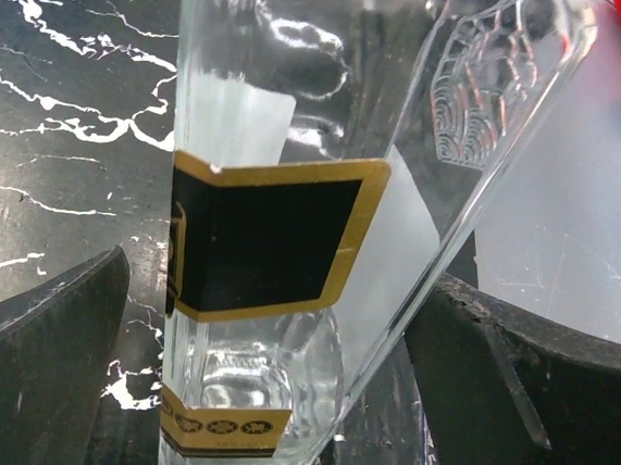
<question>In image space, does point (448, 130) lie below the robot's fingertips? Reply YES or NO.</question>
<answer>NO.</answer>
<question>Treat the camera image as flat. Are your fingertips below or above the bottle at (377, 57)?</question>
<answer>Below.</answer>
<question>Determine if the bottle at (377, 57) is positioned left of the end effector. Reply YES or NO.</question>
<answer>NO.</answer>
